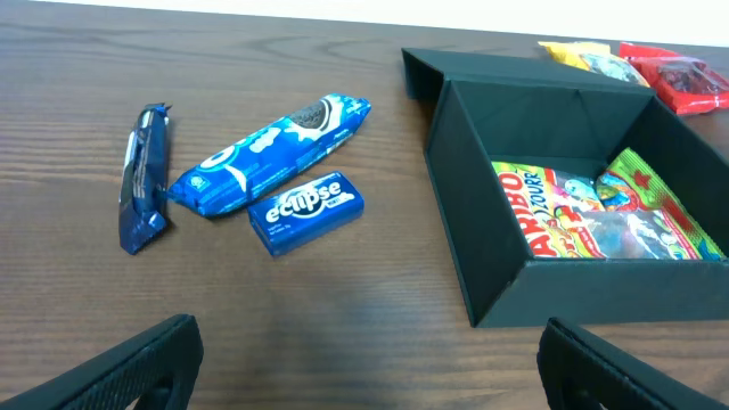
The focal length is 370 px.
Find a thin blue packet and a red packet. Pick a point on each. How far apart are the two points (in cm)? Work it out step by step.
Thin blue packet: at (271, 155), depth ≈ 27.9 cm
Red packet: at (689, 85), depth ≈ 48.3 cm
Difference across the image ≈ 51.2 cm
Depth difference = 48.3 - 27.9 = 20.4 cm
Distance = √(difference across the image² + depth difference²) = √(51.2² + 20.4²) = 55.1 cm
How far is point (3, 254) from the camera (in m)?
0.237
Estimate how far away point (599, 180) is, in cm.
33.9
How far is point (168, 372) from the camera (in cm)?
8.2
